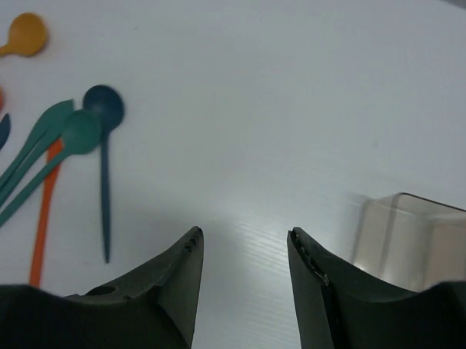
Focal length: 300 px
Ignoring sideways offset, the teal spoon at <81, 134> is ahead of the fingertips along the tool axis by 153 mm.
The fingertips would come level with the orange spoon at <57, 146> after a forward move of 148 mm.
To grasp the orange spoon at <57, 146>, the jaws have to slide left.
